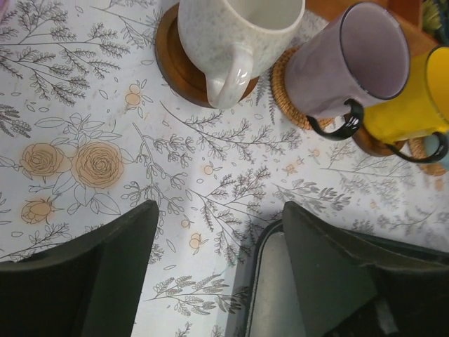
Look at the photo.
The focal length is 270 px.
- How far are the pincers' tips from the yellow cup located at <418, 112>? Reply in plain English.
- Measured from the fingertips, the yellow cup located at <418, 112> is 24.9 centimetres away.
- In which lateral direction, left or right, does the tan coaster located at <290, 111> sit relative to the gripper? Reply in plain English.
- From the hand's current position, the tan coaster located at <290, 111> is to the right.
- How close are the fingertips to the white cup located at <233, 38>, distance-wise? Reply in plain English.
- The gap from the gripper tips to the white cup located at <233, 38> is around 12.2 centimetres.
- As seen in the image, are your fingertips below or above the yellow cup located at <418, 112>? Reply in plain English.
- In the image, the fingertips are below the yellow cup located at <418, 112>.
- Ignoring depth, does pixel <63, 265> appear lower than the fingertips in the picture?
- Yes.
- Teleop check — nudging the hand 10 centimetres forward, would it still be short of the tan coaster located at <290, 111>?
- yes
